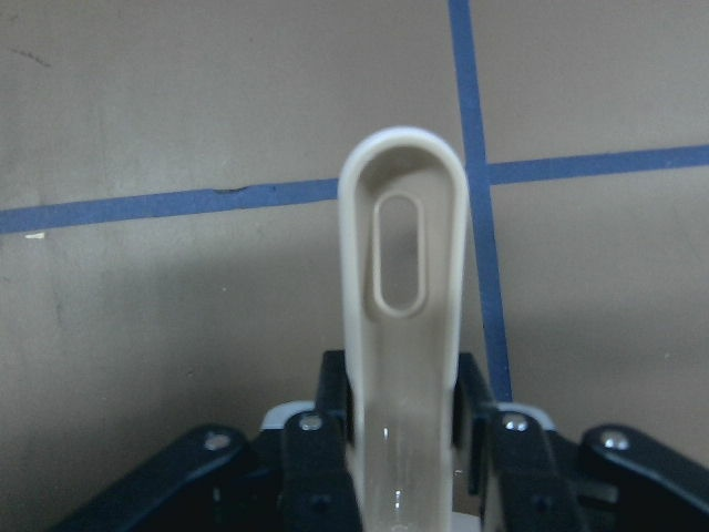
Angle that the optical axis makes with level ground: 85°
